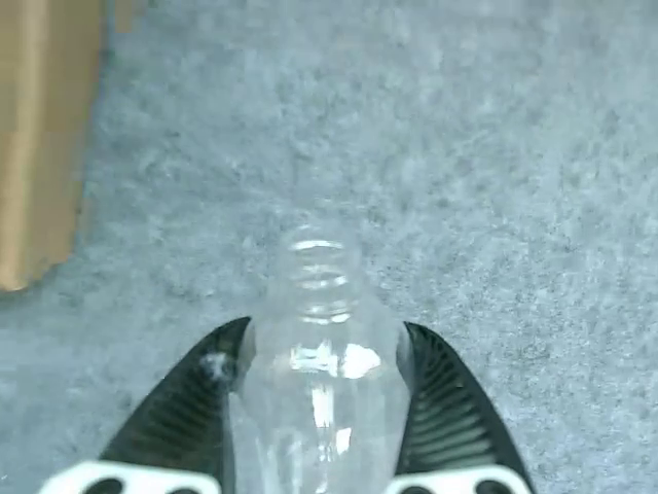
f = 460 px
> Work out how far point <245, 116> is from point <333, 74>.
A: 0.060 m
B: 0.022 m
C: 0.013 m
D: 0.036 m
D
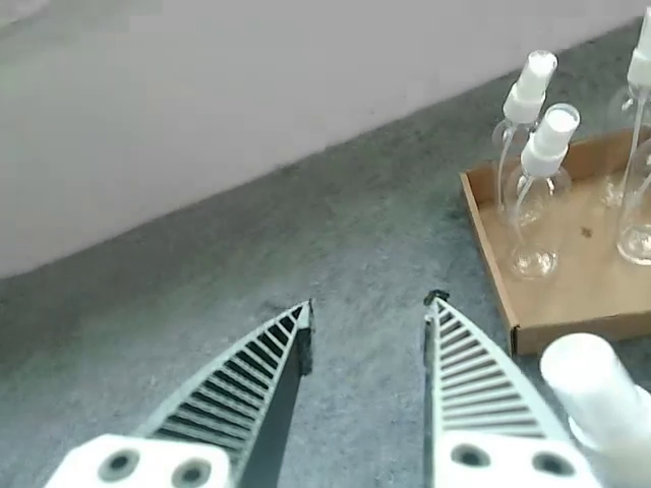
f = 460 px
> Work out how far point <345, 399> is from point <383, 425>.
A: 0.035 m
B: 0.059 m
A
